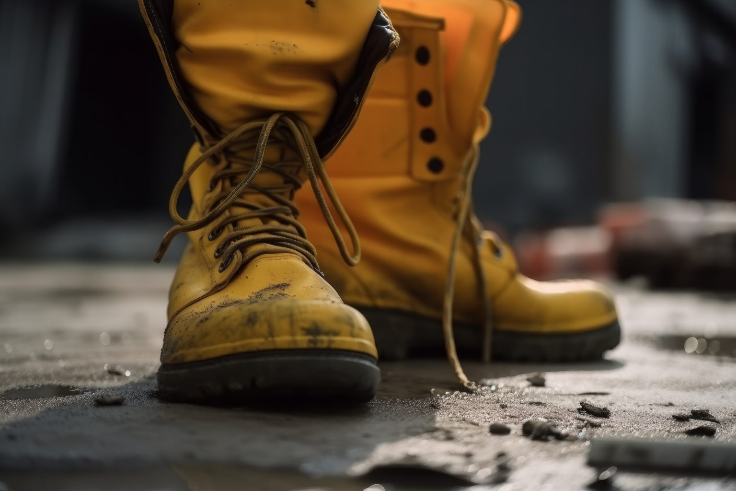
distance camera the untied bootlace located at (477, 264)
Answer:
About 75.4 cm.
So how far away from us is the lug tread sole located at (469, 339) in this picture?
Answer:
About 76.2 cm.
What distance is the lace loop located at (246, 186) from the camera at?
Answer:
About 59.7 cm.
Seen from the camera, which is farther off, the spot at (457, 136) or the spot at (295, 166)?
Answer:
The spot at (457, 136).
depth of the spot at (351, 198) relative to the boot toe cap located at (264, 328), how much more
Answer:
About 19.2 cm.
Report the depth value at the spot at (280, 12).
Answer:
About 59.5 cm.
